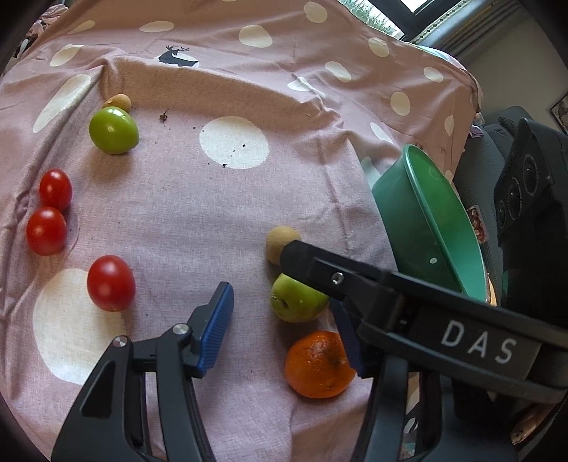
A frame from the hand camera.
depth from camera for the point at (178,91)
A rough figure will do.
160 mm
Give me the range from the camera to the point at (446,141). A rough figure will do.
480 mm
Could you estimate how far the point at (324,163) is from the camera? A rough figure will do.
212 mm
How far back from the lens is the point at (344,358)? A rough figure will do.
102 mm
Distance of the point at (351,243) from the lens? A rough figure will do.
173 mm
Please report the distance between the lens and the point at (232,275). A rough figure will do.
133 mm
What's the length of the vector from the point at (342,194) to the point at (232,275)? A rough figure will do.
120 mm
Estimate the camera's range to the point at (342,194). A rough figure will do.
191 mm
